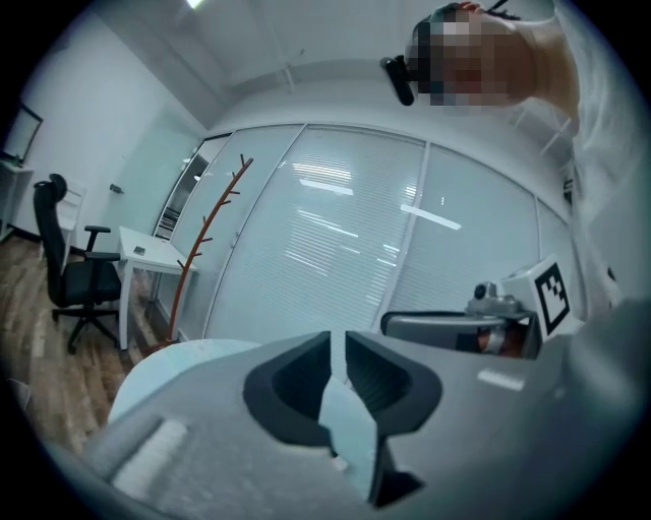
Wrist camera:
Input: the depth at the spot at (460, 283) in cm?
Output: About 70.0 centimetres.
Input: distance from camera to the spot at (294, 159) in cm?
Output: About 109.3 centimetres.
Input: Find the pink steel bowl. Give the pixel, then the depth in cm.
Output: No pink steel bowl in view, so I can't say.
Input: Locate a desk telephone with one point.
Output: This photo doesn't show any desk telephone.
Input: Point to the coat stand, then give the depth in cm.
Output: (200, 241), 84.4 centimetres
